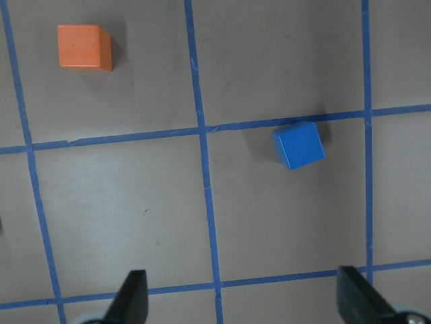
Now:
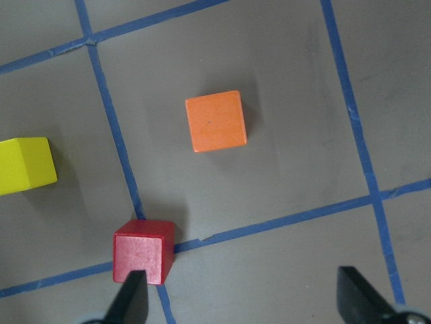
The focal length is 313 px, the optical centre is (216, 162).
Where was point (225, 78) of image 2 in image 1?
[102, 18]
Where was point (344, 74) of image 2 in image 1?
[191, 33]
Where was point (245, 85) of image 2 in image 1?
[116, 26]
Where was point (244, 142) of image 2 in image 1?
[99, 66]
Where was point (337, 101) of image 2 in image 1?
[184, 53]
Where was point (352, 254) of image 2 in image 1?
[180, 168]
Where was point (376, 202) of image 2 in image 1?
[202, 133]
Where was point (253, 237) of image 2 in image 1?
[109, 145]
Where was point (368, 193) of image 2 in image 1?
[196, 125]
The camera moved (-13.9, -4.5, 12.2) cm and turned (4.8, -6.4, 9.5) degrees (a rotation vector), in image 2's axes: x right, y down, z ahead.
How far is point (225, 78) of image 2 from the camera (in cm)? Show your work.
Same point in image 1: (102, 18)
Lens distortion: small
Without the rotation = (102, 18) rotated by (-4.8, 6.4, -9.5) degrees = (125, 69)
Parallax in x = 125 - 225 = -100 px
Pixels from centre = 125 - 216 = -91 px
Depth = (focal length × move right - pixels from centre × move ahead) / parallax = (313 × (-13.9) - (-91) × 12.2) / (-100) = (-4350.7 - (-1110.2)) / (-100) = -3240.5 / (-100) = 32.4 cm
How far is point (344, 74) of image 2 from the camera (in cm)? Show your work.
Same point in image 1: (191, 33)
Lens distortion: small
Without the rotation = (191, 33) rotated by (-4.8, 6.4, -9.5) degrees = (208, 66)
Parallax in x = 208 - 344 = -136 px
Pixels from centre = 208 - 216 = -8 px
Depth = (focal length × move right - pixels from centre × move ahead) / parallax = (313 × (-13.9) - (-8) × 12.2) / (-136) = (-4350.7 - (-97.6)) / (-136) = -4253.1 / (-136) = 31.3 cm
